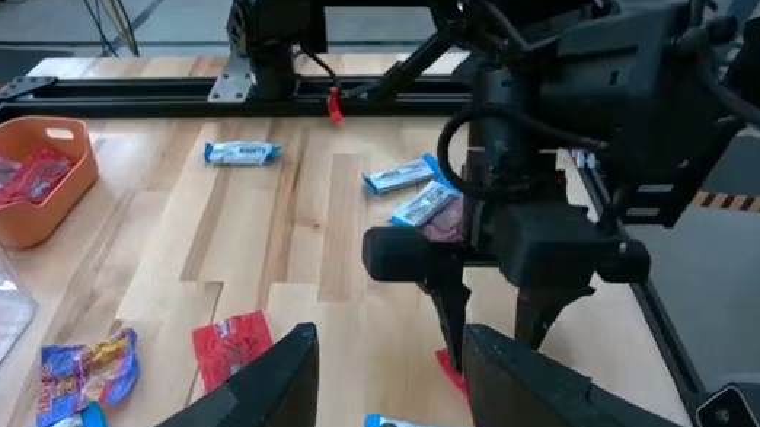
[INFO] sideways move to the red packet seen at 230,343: 107 millimeters to the left
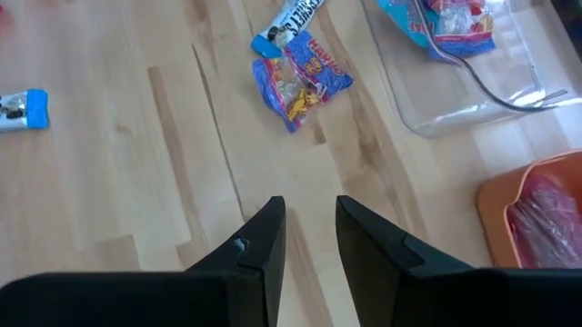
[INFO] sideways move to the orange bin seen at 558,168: 209 millimeters to the right
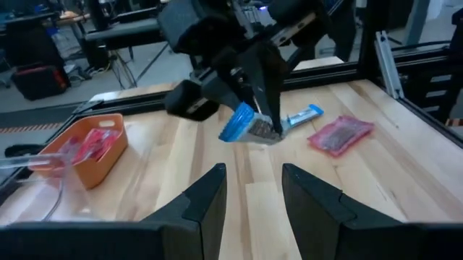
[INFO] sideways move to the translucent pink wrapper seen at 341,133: 173 millimeters to the right
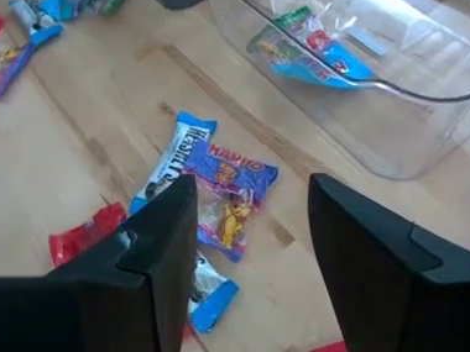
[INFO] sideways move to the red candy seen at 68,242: 123 millimeters to the left
